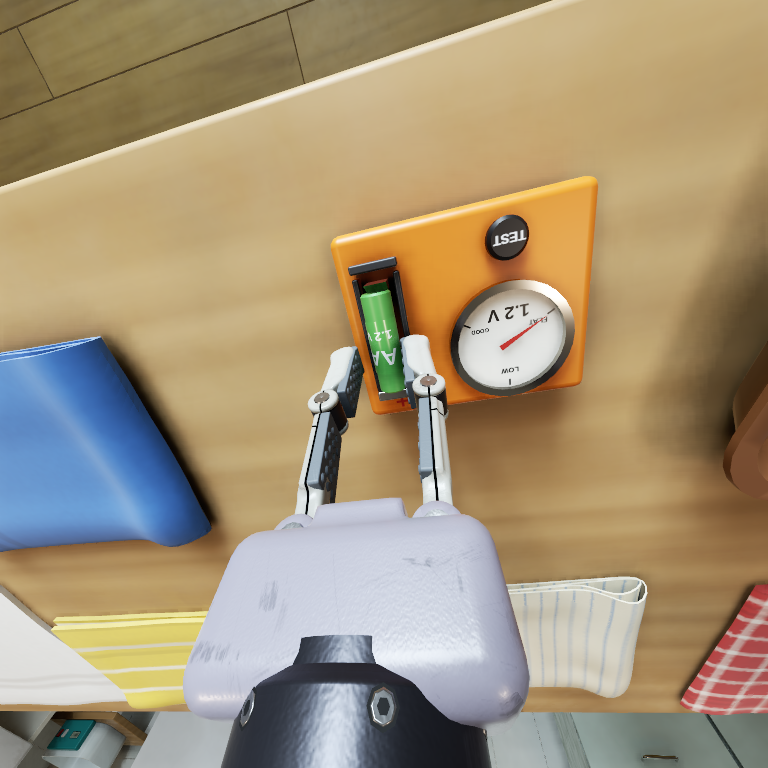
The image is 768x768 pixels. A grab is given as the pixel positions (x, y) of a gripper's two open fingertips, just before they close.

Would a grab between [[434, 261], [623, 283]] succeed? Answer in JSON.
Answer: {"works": false, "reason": "slips"}

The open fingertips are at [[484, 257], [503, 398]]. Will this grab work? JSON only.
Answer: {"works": false, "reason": "blocked"}

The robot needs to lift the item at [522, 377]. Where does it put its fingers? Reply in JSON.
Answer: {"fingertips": [[450, 392], [579, 275]]}

